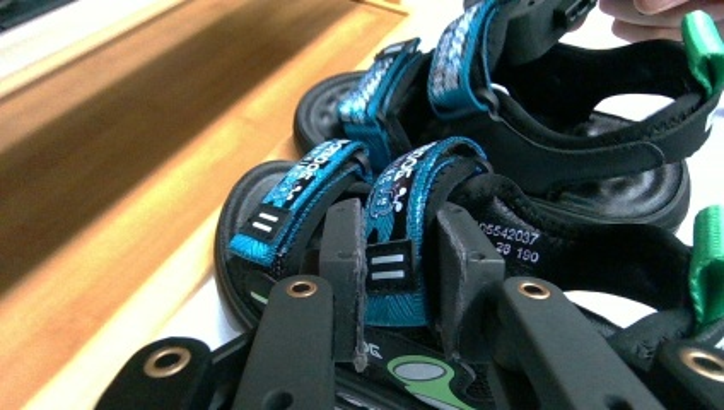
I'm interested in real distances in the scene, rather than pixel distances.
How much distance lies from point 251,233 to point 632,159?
114 mm

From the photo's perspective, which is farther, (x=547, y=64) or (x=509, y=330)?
(x=547, y=64)

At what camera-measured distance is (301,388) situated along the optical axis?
4.8 cm

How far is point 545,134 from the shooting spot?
0.393 feet

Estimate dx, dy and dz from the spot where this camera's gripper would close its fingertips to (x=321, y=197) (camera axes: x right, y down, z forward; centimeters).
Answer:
(-2.3, -1.0, 0.6)

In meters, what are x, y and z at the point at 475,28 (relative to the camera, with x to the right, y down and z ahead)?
(0.040, -0.063, 0.132)

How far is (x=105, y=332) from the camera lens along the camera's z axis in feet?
0.54

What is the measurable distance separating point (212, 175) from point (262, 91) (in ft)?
0.27

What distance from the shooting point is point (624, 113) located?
23.9 centimetres

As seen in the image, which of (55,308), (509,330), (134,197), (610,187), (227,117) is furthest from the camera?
(227,117)

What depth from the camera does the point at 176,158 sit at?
0.749ft

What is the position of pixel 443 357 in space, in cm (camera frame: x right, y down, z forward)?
(1.9, 3.6, 8.7)

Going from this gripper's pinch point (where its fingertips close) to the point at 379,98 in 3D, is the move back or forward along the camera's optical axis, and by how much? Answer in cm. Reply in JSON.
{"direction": "forward", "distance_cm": 3.1}

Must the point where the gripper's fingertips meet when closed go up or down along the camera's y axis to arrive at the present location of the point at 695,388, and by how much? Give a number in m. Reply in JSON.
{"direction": "down", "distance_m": 0.017}

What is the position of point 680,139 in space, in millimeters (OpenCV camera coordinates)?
(86, -18, 99)

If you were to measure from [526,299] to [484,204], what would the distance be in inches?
1.91

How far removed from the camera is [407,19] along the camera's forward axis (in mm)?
337

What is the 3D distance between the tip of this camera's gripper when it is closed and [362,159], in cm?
3.8

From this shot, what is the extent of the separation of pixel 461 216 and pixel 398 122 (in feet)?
0.22

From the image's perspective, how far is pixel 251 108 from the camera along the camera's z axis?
0.26m

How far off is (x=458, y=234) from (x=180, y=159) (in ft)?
0.66

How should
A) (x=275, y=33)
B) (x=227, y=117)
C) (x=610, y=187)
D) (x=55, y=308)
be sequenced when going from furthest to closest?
(x=275, y=33) > (x=227, y=117) > (x=55, y=308) > (x=610, y=187)

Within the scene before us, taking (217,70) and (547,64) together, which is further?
(217,70)

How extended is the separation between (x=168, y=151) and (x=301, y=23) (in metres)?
0.17

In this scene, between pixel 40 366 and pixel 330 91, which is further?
pixel 330 91

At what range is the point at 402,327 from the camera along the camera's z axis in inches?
3.48

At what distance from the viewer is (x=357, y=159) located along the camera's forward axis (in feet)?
0.46
